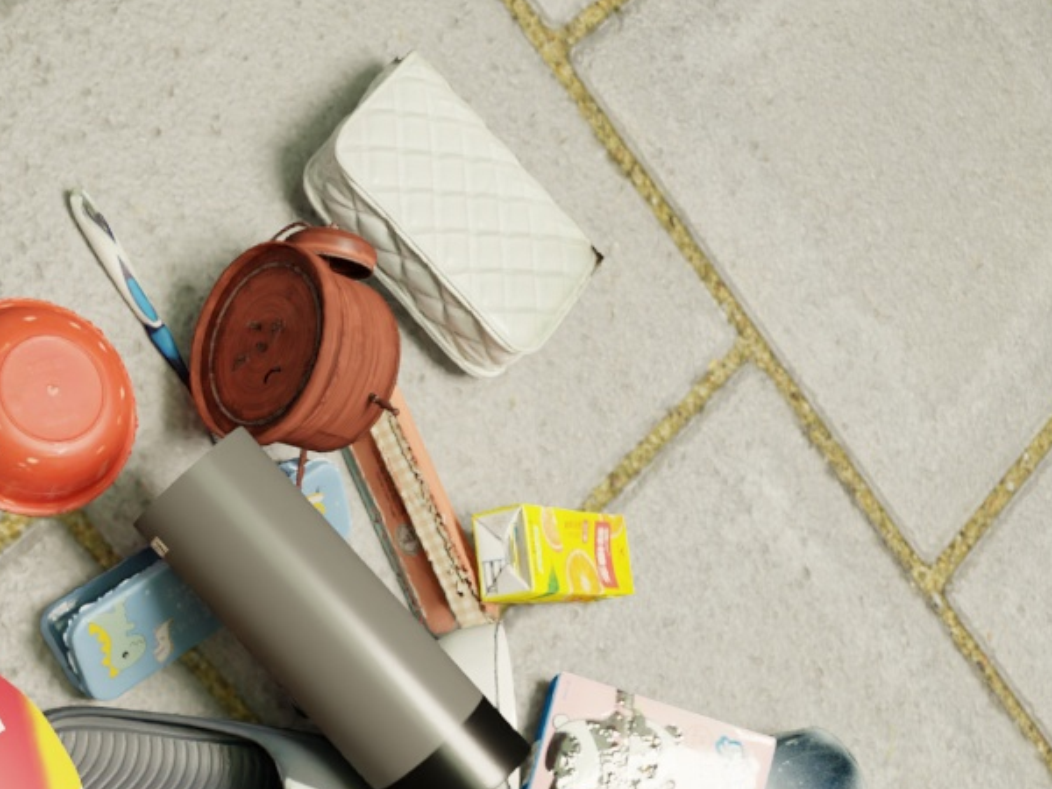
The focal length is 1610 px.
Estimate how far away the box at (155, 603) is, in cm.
95.5
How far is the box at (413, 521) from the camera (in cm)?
103.5
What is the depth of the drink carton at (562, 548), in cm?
104.5
